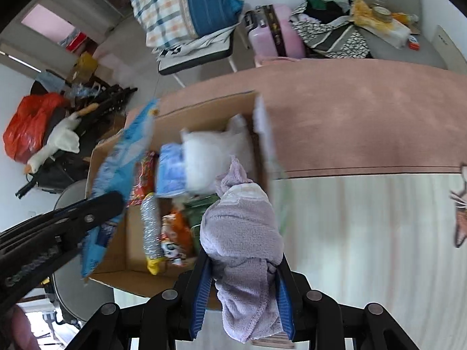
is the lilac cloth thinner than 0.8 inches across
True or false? False
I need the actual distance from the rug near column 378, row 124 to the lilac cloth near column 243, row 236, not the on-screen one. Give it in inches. 12.3
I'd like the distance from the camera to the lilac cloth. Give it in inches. 4.0
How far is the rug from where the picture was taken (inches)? 10.6
